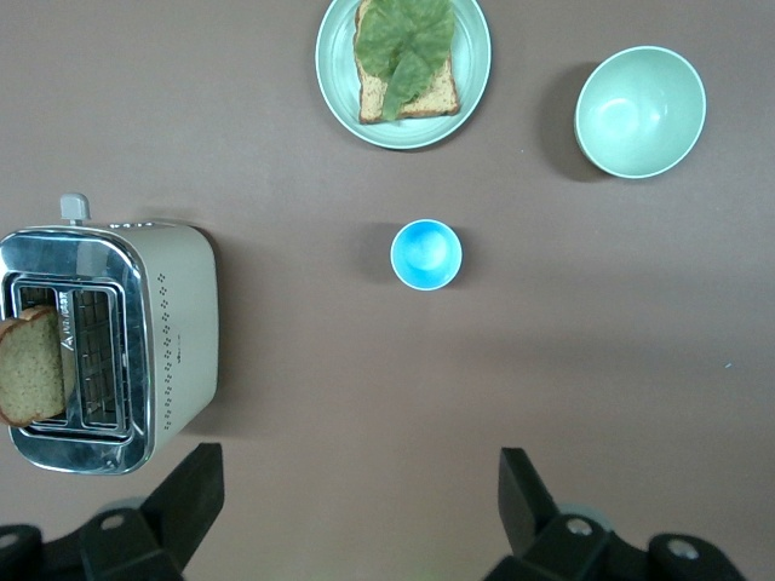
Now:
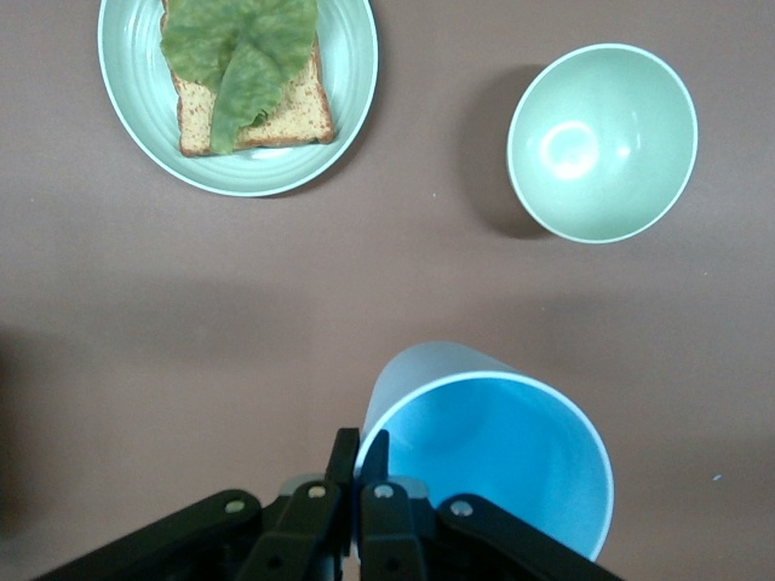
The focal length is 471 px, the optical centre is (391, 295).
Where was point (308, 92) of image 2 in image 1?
[443, 81]
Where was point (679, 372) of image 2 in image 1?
[698, 281]
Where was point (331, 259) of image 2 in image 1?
[450, 194]
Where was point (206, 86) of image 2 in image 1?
[379, 78]
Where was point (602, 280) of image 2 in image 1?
[640, 211]
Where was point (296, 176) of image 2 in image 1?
[430, 136]
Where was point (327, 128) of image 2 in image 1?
[455, 104]
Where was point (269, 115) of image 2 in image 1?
[419, 96]
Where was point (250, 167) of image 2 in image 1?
[399, 131]
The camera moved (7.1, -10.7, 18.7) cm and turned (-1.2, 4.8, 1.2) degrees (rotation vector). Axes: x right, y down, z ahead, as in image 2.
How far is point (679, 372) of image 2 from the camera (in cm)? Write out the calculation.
Same point in image 1: (698, 281)
Lens distortion: small
Without the rotation = (698, 281) rotated by (1.2, -4.8, -1.2) degrees = (644, 266)
Disparity in y = 266 - 372 = -106 px
Pixels from centre = 266 - 295 = -29 px
Depth = (focal length * move down - pixels from centre * move ahead) / disparity = (471 * (-10.7) - (-29) * 18.7) / (-106) = (-5039.7 - (-542.3)) / (-106) = -4497.4 / (-106) = 42.4 cm
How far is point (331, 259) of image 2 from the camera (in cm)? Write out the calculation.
Same point in image 1: (450, 194)
Lens distortion: small
Without the rotation = (450, 194) rotated by (1.2, -4.8, -1.2) degrees = (408, 184)
Disparity in x = 408 - 331 = 77 px
Pixels from centre = 408 - 391 = 17 px
Depth = (focal length * move right - pixels from centre * move ahead) / disparity = (471 * 7.1 - 17 * 18.7) / 77 = (3344.1 - 317.9) / 77 = 3026.2 / 77 = 39.3 cm
